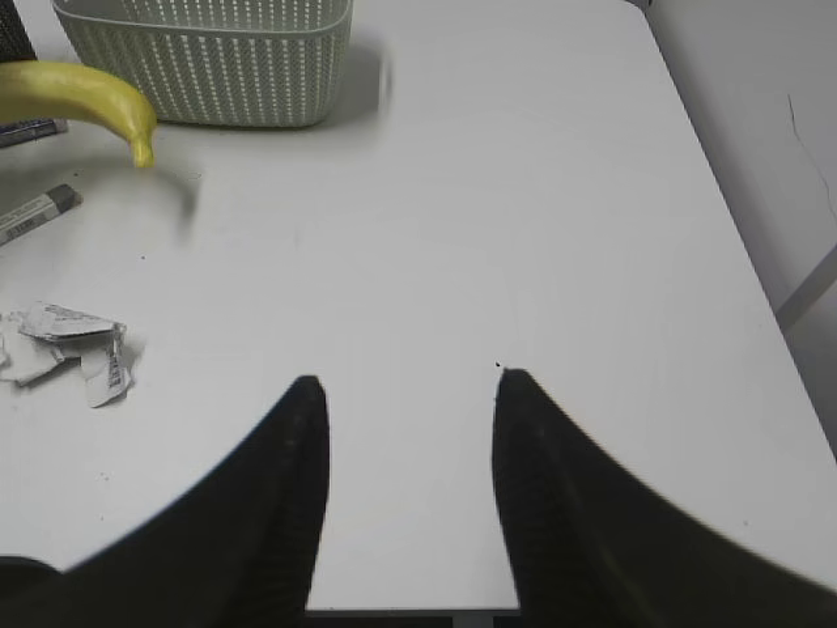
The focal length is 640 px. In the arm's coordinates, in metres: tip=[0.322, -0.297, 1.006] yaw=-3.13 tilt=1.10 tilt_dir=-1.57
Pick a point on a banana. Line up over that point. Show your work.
Banana: pixel (35, 88)
Going straight down, the gripper lands: below the picture
Offset right in the picture ≈ -0.221 m
Offset up in the picture ≈ 0.292 m
Picture right, in the arm's axes = (cos(yaw), sin(yaw)) = (cos(-3.13), sin(-3.13)) = (-1.000, -0.012)
Picture up, in the arm's axes = (-sin(yaw), cos(yaw)) = (0.012, -1.000)
Move = offset right × picture right + offset up × picture up = -0.221 × (-1.000, -0.012) + 0.292 × (0.012, -1.000) = (0.225, -0.289) m
Goal = tip + move = (0.322, -0.297) + (0.225, -0.289) = (0.547, -0.586) m
Distance to move = √(0.225² + (-0.289)²) = 0.366 m
Lined up before moving (within 0.02 m)? 0.366 ≥ 0.02, so no
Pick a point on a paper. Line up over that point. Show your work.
Paper: pixel (45, 336)
Going straight down, the gripper lands: below the picture
Offset right in the picture ≈ -0.198 m
Offset up in the picture ≈ 0.155 m
Picture right, in the arm's axes = (cos(yaw), sin(yaw)) = (cos(-3.13), sin(-3.13)) = (-1.000, -0.012)
Picture up, in the arm's axes = (-sin(yaw), cos(yaw)) = (0.012, -1.000)
Move = offset right × picture right + offset up × picture up = -0.198 × (-1.000, -0.012) + 0.155 × (0.012, -1.000) = (0.200, -0.153) m
Goal = tip + move = (0.322, -0.297) + (0.200, -0.153) = (0.522, -0.450) m
Distance to move = √(0.200² + (-0.153)²) = 0.252 m
Lined up before moving (within 0.02 m)? 0.252 ≥ 0.02, so no
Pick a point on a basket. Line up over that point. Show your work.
Basket: pixel (213, 62)
Going straight down, the gripper lands: below the picture
Offset right in the picture ≈ -0.129 m
Offset up in the picture ≈ 0.353 m
Picture right, in the arm's axes = (cos(yaw), sin(yaw)) = (cos(-3.13), sin(-3.13)) = (-1.000, -0.012)
Picture up, in the arm's axes = (-sin(yaw), cos(yaw)) = (0.012, -1.000)
Move = offset right × picture right + offset up × picture up = -0.129 × (-1.000, -0.012) + 0.353 × (0.012, -1.000) = (0.133, -0.351) m
Goal = tip + move = (0.322, -0.297) + (0.133, -0.351) = (0.455, -0.648) m
Distance to move = √(0.133² + (-0.351)²) = 0.375 m
Lined up before moving (within 0.02 m)? 0.375 ≥ 0.02, so no
